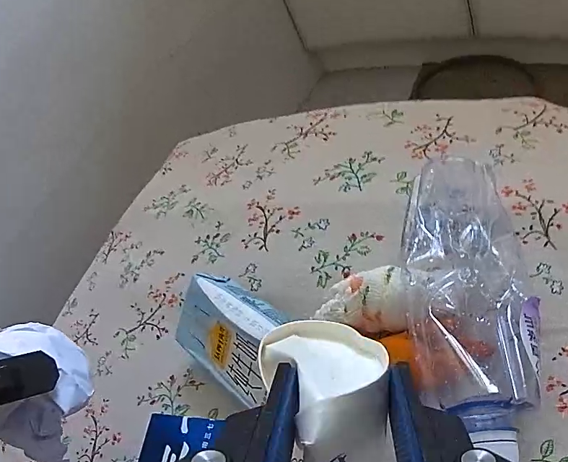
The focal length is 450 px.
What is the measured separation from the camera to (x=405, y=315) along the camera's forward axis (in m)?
0.233

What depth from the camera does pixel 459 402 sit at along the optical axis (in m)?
0.175

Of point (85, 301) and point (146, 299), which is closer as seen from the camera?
point (146, 299)

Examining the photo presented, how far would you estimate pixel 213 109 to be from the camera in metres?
0.787

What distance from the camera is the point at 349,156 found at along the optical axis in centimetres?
36.4

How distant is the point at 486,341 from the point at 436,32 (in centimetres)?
82.2

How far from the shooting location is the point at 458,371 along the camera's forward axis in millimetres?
182

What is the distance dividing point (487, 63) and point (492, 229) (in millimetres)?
771

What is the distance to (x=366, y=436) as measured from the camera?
0.101m

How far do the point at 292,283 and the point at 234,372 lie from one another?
0.268 feet

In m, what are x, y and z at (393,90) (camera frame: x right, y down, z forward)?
(0.229, -0.307, 0.911)

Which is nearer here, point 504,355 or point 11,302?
point 504,355

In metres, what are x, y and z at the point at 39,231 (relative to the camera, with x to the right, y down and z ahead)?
(-0.329, -0.006, 0.532)

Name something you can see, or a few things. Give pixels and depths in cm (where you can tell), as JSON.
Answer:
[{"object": "crushed clear plastic bottle", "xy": [462, 261]}, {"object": "squashed paper cup", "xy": [331, 455], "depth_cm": 9.8}]

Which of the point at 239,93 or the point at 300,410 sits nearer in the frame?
the point at 300,410

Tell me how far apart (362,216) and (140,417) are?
8.60 inches

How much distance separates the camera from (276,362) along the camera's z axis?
11.9 centimetres

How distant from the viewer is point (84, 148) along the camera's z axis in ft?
1.907
